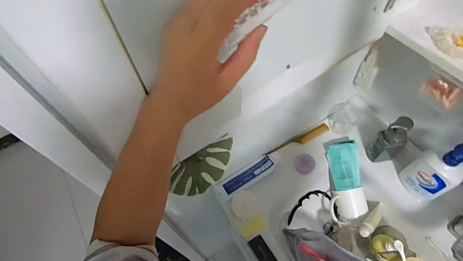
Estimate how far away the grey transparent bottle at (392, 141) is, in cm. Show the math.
Opposite edges: (411, 118), (370, 161)
True size ≈ 14.6 cm
Size in pixels = √((411 - 370)² + (161 - 118)²) = 59 px
Focal length ≈ 270 px
Distance = focal length × true size / size in pixels = 270 × 14.6 / 59 = 66.8 cm
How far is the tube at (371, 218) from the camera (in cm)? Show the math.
Opposite edges: (380, 204), (359, 233)
True size ≈ 9.3 cm
Size in pixels = √((380 - 359)² + (233 - 204)²) = 36 px
Distance = focal length × true size / size in pixels = 270 × 9.3 / 36 = 69.8 cm
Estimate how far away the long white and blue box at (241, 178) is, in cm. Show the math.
Opposite edges: (216, 197), (273, 158)
True size ≈ 18.2 cm
Size in pixels = √((273 - 216)² + (197 - 158)²) = 69 px
Distance = focal length × true size / size in pixels = 270 × 18.2 / 69 = 71.2 cm
